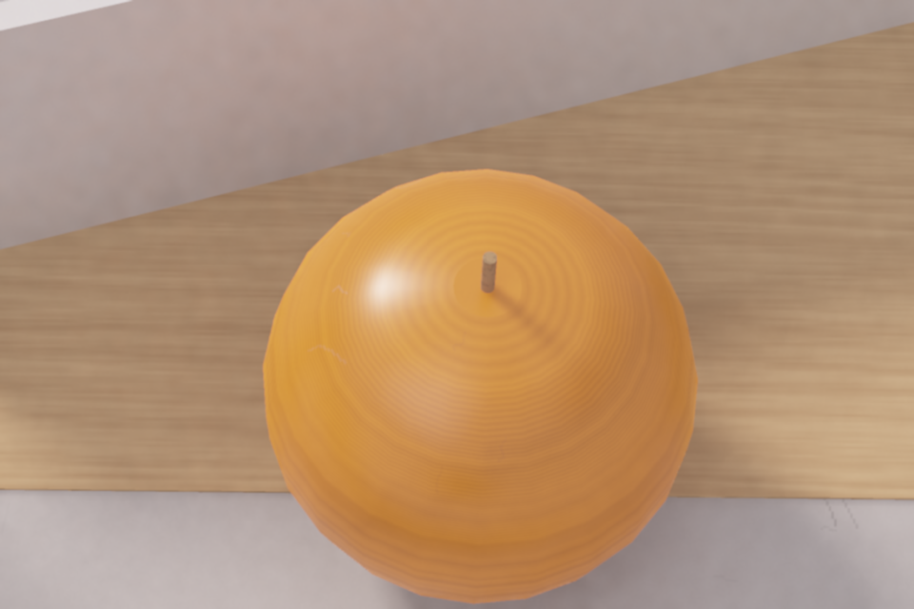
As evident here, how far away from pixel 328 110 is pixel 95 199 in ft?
0.185

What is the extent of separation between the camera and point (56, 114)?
363mm

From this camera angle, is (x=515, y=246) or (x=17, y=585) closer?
(x=515, y=246)

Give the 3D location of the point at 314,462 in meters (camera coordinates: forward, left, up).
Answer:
(0.316, 0.026, -0.029)

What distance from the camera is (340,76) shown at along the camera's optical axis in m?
0.383

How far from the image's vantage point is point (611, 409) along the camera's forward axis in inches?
12.10

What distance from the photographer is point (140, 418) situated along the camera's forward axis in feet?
1.244

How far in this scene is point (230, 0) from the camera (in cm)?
34.9

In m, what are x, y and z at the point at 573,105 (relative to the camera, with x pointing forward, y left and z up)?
(0.422, -0.028, 0.048)

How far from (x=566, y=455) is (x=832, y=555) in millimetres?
92

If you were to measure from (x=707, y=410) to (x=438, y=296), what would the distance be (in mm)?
99

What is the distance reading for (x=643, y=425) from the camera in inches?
12.27

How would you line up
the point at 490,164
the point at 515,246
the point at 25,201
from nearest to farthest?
1. the point at 515,246
2. the point at 25,201
3. the point at 490,164

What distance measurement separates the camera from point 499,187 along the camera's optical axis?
32.5 cm

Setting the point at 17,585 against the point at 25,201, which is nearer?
the point at 17,585

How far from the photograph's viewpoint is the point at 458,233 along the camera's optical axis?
315 millimetres

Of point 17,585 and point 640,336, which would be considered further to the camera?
point 17,585

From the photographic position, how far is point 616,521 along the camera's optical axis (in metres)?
0.318

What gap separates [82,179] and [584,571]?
5.69 inches

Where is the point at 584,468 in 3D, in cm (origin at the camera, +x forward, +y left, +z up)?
(30.6, -2.2, -2.9)

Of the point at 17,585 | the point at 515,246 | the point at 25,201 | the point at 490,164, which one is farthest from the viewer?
the point at 490,164

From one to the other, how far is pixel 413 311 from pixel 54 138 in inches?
4.20

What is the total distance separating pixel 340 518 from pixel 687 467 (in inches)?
3.62
